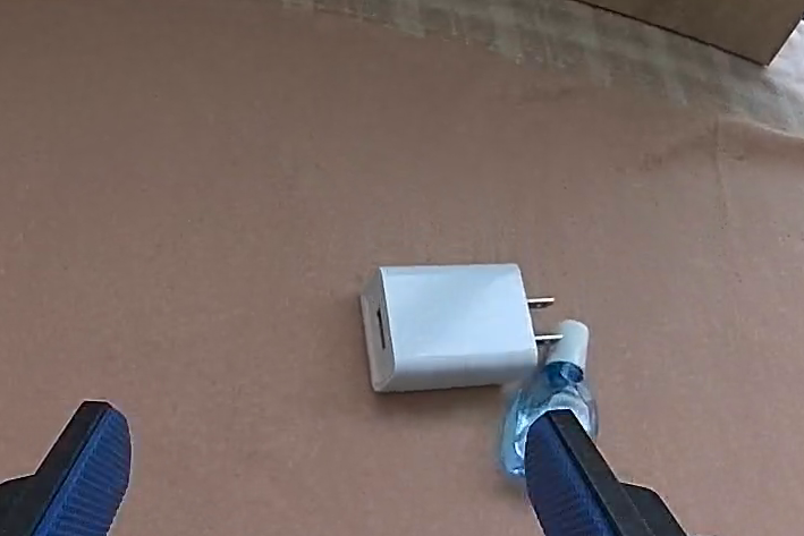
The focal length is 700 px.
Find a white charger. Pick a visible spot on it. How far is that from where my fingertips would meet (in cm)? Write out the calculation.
Where the fingertips would meet: at (326, 407), depth: about 13.1 cm
White charger: at (434, 325), depth: about 19.4 cm
Ahead = object depth - fingertip depth = 19.4 - 13.1 = 6.3 cm
Right of the fingertips: about 3.0 cm
Down from the fingertips: about -0.7 cm
Straight-line distance = sqrt(ahead^2 + right^2 + down^2) = sqrt(6.3^2 + 3.0^2 + (-0.7)^2) = 7.0 cm
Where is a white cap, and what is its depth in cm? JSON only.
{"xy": [573, 335], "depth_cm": 20.3}
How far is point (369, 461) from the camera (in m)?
0.19
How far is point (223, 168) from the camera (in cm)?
22.6
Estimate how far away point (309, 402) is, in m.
0.20
